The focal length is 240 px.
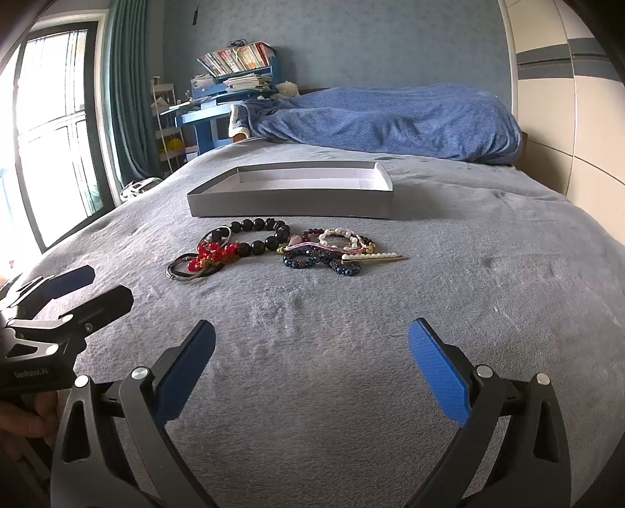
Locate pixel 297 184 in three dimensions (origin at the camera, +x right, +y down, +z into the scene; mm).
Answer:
(-22, -133, 434)

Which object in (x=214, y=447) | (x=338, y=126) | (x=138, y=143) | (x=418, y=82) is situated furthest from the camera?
(x=138, y=143)

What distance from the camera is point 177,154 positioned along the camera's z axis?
1879 millimetres

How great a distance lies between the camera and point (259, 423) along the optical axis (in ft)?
0.31

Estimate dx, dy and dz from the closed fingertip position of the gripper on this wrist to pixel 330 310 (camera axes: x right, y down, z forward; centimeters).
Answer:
(1.3, 0.1, 3.6)

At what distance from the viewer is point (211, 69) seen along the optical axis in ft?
4.45

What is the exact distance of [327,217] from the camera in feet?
0.99

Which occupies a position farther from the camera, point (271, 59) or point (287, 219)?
point (271, 59)

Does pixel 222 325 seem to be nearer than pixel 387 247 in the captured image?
Yes

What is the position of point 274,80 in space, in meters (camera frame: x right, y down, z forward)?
(-0.259, -1.299, 1.421)

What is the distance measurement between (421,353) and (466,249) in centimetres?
18.4

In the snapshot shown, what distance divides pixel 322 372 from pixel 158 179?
188.2 centimetres

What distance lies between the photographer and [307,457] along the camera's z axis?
0.08 meters

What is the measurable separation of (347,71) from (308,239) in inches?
71.03

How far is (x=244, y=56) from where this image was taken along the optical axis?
4.242 feet

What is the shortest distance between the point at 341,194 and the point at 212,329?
0.23 meters

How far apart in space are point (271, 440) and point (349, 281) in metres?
0.13

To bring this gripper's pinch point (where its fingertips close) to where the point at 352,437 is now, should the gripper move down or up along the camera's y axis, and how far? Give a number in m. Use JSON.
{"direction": "down", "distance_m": 0.046}

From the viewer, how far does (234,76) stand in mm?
1387

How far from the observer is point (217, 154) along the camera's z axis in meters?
0.74

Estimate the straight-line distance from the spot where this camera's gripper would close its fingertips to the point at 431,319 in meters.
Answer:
0.09

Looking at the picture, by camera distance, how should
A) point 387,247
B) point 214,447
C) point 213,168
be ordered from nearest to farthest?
point 214,447 < point 387,247 < point 213,168

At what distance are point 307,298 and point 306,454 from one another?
4.42 inches

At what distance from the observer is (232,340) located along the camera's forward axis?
14.2 centimetres

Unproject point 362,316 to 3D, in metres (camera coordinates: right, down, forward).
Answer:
(0.036, 0.041, 0.157)

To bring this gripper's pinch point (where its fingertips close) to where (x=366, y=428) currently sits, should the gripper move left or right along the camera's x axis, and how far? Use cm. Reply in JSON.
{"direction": "right", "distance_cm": 2.6}

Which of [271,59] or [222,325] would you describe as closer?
[222,325]
